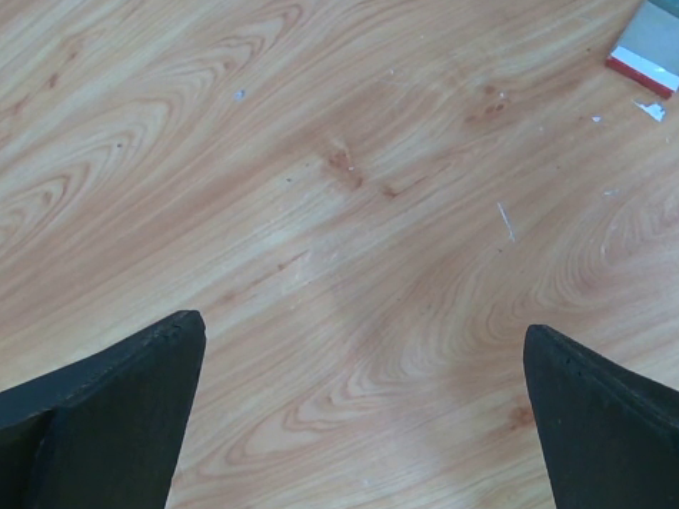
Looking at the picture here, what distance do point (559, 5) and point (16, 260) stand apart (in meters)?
0.371

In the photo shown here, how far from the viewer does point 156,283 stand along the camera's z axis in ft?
1.150

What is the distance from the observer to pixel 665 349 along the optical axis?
0.274 metres

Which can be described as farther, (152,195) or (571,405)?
(152,195)

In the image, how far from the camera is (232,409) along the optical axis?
333mm

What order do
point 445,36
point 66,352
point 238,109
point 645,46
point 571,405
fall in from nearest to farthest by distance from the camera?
point 571,405 < point 645,46 < point 445,36 < point 238,109 < point 66,352

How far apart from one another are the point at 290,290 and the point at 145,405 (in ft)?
0.704

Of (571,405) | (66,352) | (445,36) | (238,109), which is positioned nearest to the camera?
(571,405)

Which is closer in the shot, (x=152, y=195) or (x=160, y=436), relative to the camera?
(x=160, y=436)

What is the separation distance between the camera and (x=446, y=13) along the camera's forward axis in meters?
0.313

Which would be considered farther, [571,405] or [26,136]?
[26,136]

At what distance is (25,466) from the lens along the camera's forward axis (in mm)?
75

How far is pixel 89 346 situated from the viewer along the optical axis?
14.19 inches

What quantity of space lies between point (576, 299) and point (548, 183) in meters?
0.063

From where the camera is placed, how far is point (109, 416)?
0.099 metres

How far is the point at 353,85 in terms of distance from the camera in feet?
1.065

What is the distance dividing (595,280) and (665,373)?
0.058 m

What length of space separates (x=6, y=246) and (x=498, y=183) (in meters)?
0.322

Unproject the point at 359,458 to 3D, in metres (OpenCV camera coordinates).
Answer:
(0.011, 0.114, 0.311)

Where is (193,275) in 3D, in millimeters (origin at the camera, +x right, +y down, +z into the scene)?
(-89, 13, 344)

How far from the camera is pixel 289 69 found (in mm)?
335

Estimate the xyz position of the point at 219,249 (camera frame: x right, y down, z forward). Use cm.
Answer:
(-7.2, -0.3, 34.1)

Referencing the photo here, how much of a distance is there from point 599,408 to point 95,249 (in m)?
0.336
